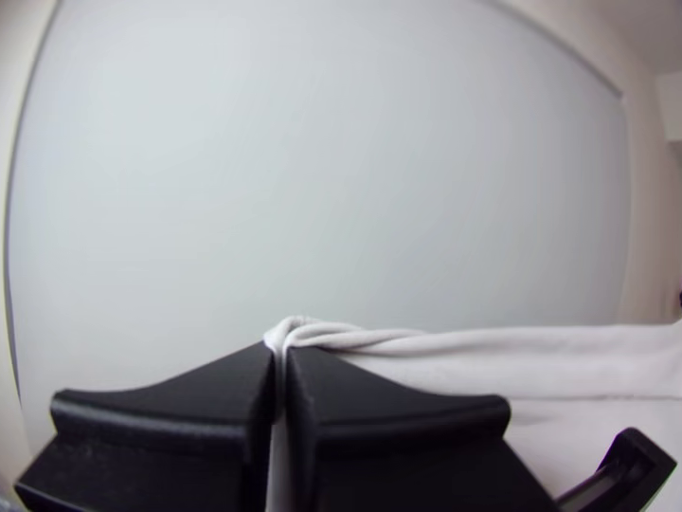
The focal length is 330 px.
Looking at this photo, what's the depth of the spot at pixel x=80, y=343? 52.2 centimetres from the camera.
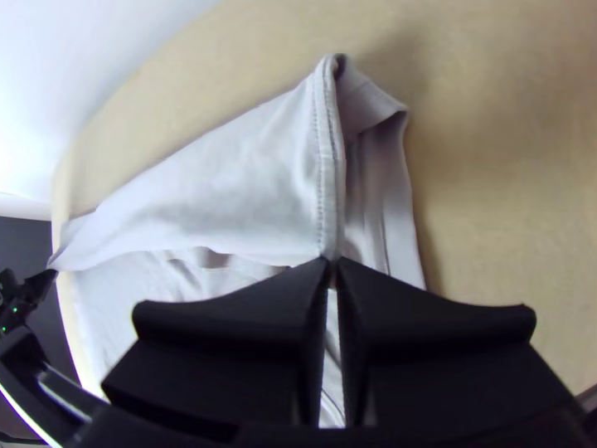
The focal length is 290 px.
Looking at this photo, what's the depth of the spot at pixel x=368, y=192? 14.2 centimetres from the camera.
